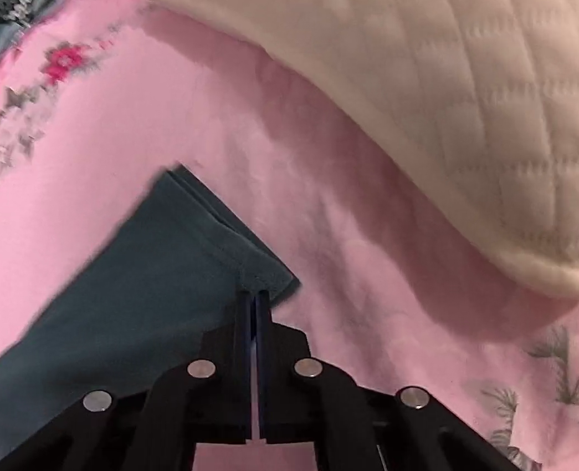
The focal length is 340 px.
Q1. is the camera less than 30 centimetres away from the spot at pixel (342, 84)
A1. Yes.

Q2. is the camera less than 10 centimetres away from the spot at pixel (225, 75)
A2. No.

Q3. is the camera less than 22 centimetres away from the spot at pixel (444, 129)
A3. Yes.

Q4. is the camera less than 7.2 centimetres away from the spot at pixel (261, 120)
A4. No.

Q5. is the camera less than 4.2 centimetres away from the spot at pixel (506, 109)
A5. No.

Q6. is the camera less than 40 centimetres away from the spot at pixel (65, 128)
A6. Yes.

